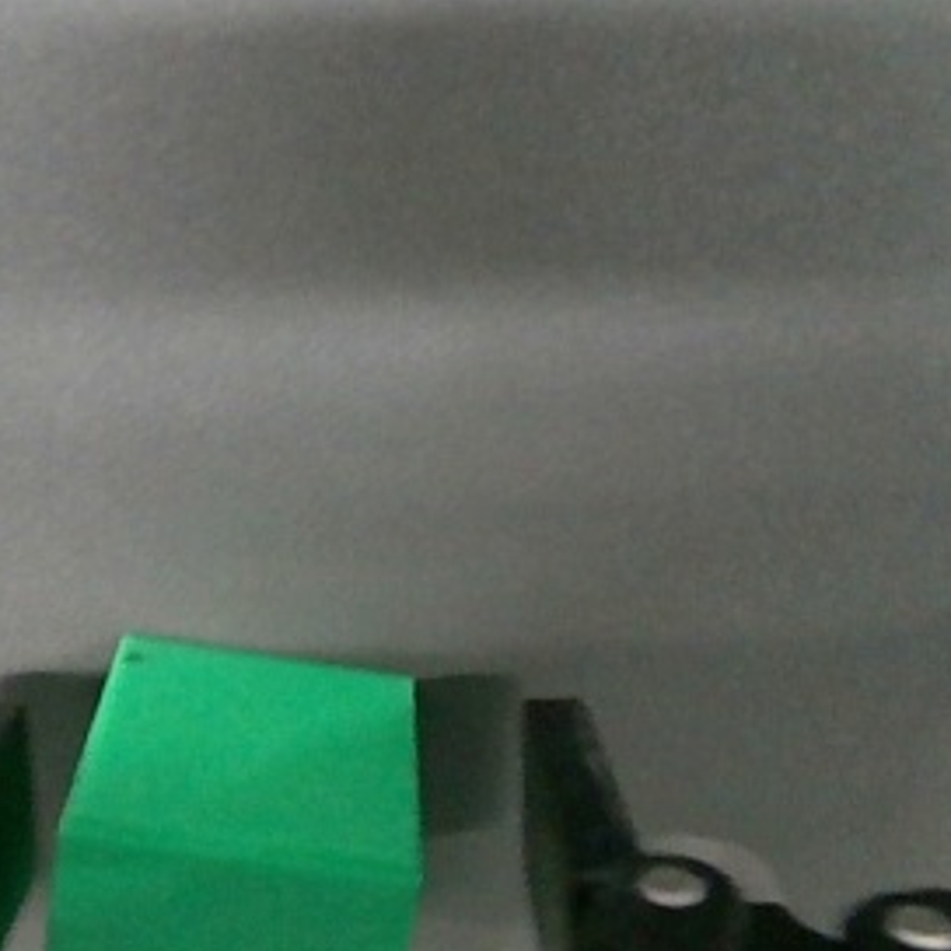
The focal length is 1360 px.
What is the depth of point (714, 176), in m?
0.136
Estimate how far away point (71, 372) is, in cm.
14.2
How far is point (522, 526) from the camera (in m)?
0.147
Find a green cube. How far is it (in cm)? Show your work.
Location: (239, 833)
Endpoints: (58, 870), (415, 916)
Size in pixels = √((415 − 58)² + (916 − 870)²) = 360 px
Real size ≈ 3.3 cm
Depth = focal length × real size / size in pixels = 1360 × 3.3 / 360 = 12.5 cm
